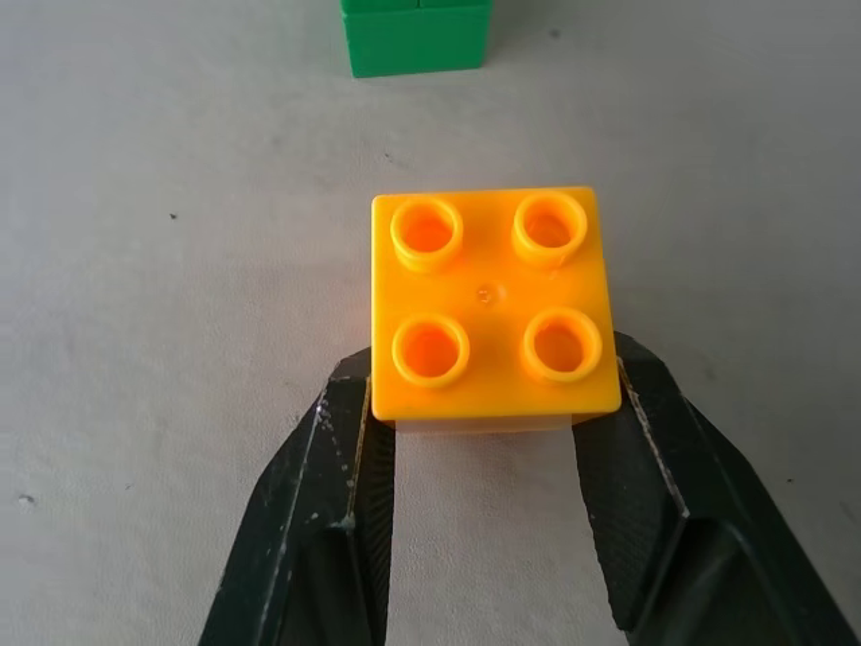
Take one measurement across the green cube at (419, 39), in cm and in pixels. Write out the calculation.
Actual size ≈ 3.5 cm
Opposite edges: (346, 39), (487, 39)
Size in the image = 487 - 346 = 141 px
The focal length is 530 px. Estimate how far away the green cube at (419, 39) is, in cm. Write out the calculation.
Depth = focal length · actual size / size in the image = 530 · 3.5 / 141 = 13.2 cm
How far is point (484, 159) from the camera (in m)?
0.13
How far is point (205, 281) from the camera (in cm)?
12.1
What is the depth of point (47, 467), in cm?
11.0
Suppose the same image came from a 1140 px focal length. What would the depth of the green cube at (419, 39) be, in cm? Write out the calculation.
Depth = focal length · actual size / size in the image = 1140 · 3.5 / 141 = 28.3 cm
